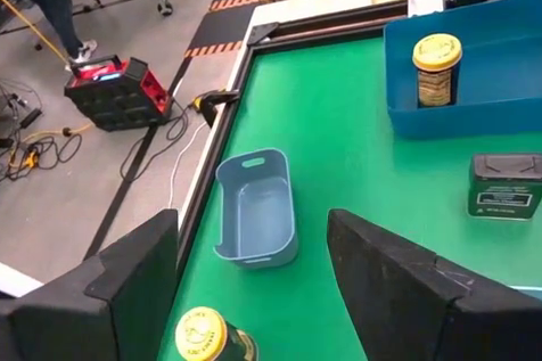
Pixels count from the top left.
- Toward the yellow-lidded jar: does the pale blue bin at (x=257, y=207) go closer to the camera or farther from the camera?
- closer
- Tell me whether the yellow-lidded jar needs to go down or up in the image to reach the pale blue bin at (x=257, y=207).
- up
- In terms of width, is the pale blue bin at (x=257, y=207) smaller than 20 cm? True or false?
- true
